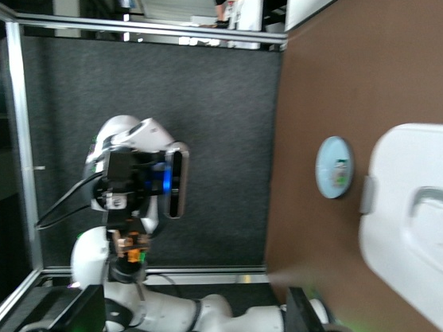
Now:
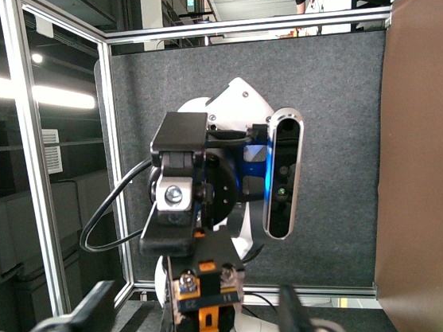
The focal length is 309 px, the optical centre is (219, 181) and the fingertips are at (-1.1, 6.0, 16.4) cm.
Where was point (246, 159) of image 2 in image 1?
[154, 170]
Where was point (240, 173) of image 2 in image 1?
[150, 178]
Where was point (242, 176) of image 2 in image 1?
[151, 179]
